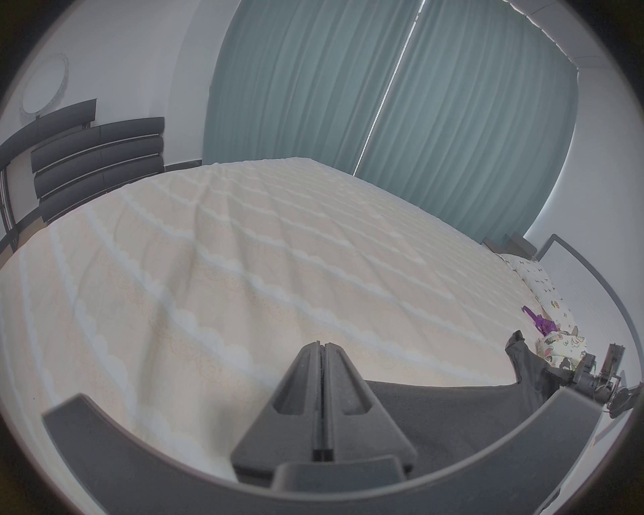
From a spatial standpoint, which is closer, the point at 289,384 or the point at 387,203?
the point at 289,384

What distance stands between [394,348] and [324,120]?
1493 mm

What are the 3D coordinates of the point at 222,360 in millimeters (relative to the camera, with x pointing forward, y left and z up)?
(110, 75, -79)

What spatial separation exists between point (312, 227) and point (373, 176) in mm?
1186

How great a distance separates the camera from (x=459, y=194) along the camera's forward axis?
3.636ft

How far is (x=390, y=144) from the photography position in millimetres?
1087

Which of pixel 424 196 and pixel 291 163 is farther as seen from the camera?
pixel 424 196

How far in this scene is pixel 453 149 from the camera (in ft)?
3.119

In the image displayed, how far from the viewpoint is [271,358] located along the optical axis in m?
0.125

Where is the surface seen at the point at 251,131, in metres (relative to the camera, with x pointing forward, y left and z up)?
(1.287, 0.621, 1.127)

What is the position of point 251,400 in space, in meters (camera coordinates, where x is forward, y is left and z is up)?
(0.097, 0.049, -0.101)

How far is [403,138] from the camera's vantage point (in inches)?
40.93

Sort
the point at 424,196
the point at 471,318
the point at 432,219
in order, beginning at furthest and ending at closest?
the point at 424,196
the point at 432,219
the point at 471,318

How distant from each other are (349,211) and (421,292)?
268 mm

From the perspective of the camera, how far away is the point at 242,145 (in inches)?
54.28

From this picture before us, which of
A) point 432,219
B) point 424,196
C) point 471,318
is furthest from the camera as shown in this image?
point 424,196

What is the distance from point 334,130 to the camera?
3.751 feet

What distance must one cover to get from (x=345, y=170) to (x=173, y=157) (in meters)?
1.690

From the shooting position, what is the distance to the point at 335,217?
1.236 feet

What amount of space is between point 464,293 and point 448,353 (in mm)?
207

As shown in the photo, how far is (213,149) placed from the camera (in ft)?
4.783

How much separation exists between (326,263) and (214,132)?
6.556ft

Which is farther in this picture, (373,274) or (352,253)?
(352,253)
